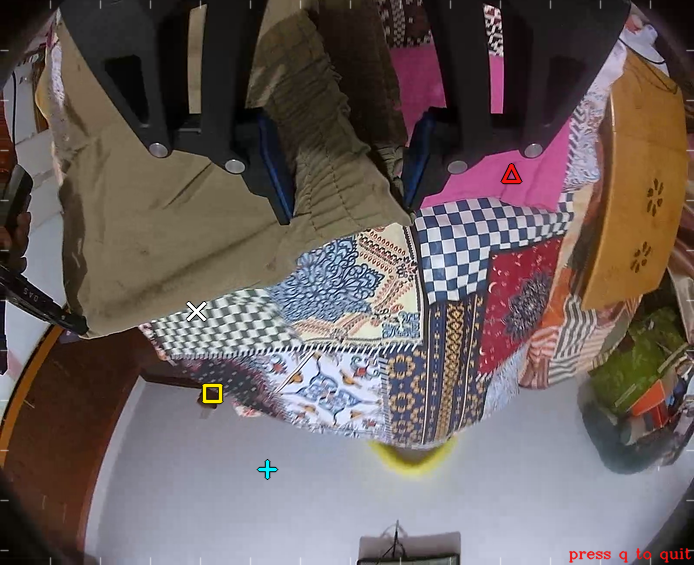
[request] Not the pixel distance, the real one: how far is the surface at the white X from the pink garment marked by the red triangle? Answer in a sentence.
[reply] It's about 17.6 inches.
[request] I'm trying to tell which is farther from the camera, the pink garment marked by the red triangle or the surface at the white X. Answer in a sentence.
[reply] The surface at the white X is the more distant one.
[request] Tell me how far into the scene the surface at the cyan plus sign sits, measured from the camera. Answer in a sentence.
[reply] The depth is 42.0 inches.
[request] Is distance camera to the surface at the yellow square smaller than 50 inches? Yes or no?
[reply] yes
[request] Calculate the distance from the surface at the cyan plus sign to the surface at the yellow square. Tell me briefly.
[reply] Estimated: 25.8 inches.
